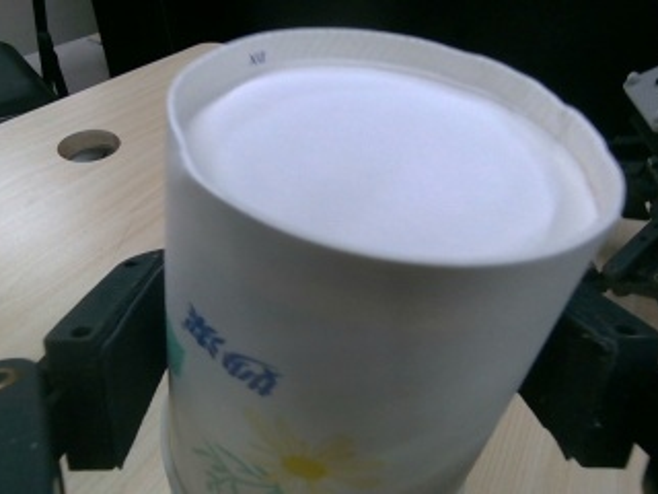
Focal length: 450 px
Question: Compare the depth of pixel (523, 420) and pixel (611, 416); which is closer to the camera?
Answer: pixel (611, 416)

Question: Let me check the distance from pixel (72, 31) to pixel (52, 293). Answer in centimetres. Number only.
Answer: 164.9

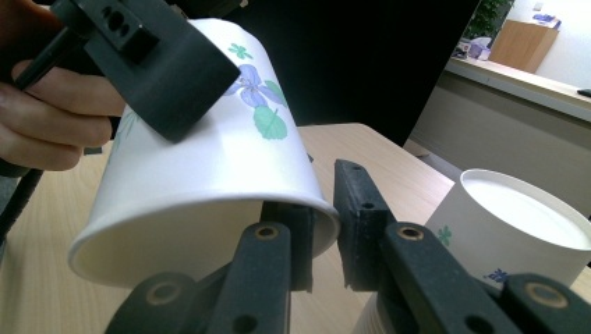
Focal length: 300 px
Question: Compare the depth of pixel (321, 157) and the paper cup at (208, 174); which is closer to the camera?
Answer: paper cup at (208, 174)

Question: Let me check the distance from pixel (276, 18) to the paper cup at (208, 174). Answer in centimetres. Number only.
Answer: 89.7

